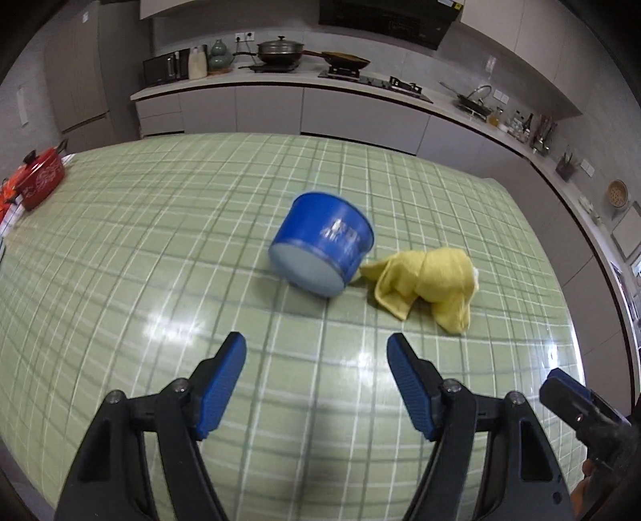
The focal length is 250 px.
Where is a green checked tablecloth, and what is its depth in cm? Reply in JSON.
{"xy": [160, 240], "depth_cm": 23.9}
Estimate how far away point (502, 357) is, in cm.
19.2
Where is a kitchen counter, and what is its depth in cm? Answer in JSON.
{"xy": [280, 80], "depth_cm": 111.2}
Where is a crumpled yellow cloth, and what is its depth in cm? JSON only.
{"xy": [426, 282], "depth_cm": 18.5}
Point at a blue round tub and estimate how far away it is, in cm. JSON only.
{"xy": [322, 242], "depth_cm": 16.6}
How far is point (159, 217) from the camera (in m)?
0.261
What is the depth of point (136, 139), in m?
1.426
